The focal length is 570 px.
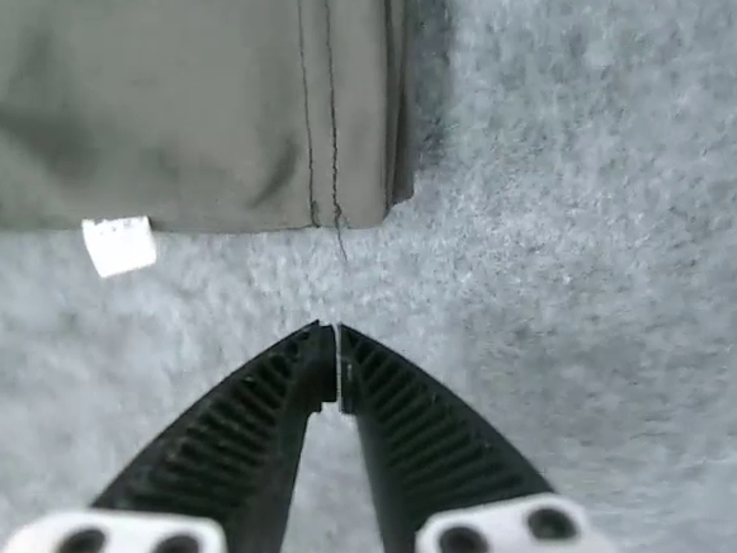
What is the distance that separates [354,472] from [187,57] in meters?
0.14

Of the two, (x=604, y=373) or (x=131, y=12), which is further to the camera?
(x=604, y=373)

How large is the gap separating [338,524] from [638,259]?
137 millimetres

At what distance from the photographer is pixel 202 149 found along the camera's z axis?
5.70 inches

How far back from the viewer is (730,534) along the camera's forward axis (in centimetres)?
20.9

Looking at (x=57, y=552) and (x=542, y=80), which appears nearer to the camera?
(x=57, y=552)

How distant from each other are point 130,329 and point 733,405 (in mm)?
195

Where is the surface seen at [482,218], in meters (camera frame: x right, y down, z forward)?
(0.033, -0.017, 0.167)

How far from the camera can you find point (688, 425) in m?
0.19

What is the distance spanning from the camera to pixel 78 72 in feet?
0.46

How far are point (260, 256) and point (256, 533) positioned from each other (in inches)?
3.79

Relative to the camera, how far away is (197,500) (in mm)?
84

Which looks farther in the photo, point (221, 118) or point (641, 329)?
point (641, 329)

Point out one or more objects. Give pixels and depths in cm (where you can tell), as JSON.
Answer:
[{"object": "small white tag", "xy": [119, 246]}, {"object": "folded dark shirt", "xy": [180, 93], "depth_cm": 14.0}]

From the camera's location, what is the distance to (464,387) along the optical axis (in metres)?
0.19

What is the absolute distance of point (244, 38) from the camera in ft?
0.44

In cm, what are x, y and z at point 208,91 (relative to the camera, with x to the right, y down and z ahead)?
(-3.9, -4.5, 13.9)

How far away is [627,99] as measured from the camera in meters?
0.15
